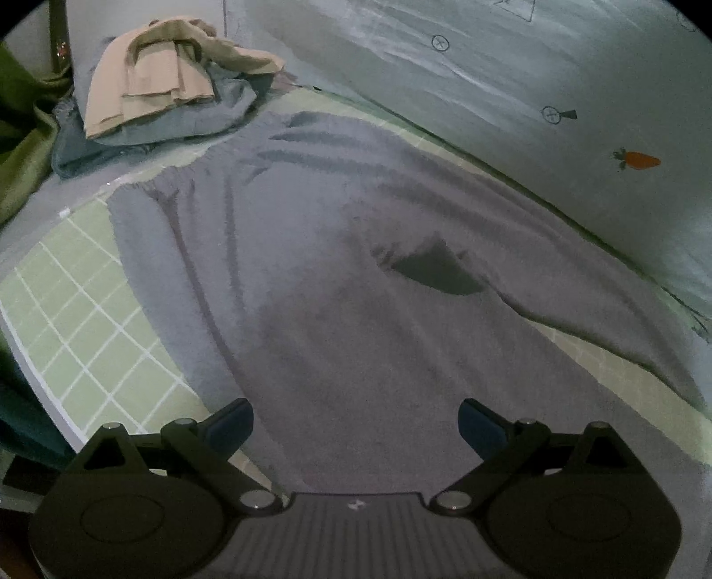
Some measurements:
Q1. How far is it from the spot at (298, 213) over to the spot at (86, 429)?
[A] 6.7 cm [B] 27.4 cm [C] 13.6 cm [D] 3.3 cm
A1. [B]

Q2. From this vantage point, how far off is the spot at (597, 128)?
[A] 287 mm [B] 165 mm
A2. [A]

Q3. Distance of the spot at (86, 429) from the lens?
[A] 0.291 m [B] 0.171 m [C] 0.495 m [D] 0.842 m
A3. [B]

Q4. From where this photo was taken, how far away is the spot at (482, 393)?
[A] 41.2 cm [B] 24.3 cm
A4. [B]

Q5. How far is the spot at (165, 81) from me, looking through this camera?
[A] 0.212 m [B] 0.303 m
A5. [B]

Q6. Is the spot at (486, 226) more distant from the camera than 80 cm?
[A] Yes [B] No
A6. [B]

